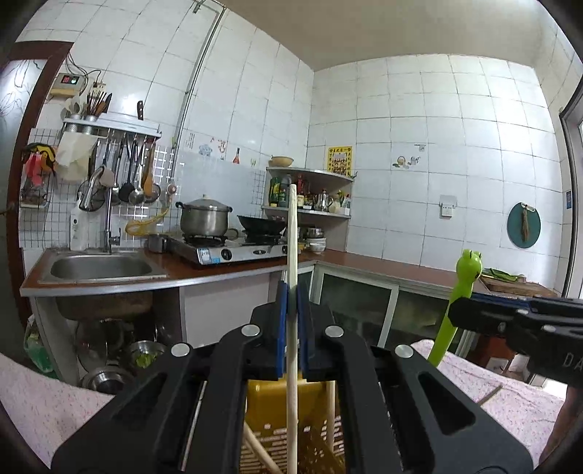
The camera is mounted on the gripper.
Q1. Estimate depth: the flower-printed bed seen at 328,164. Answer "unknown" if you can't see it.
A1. unknown

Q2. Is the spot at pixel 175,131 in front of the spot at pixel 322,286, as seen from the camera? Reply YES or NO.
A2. YES

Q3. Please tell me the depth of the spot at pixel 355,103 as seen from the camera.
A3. 1.88 meters

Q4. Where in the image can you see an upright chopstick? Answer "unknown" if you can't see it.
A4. 292,255

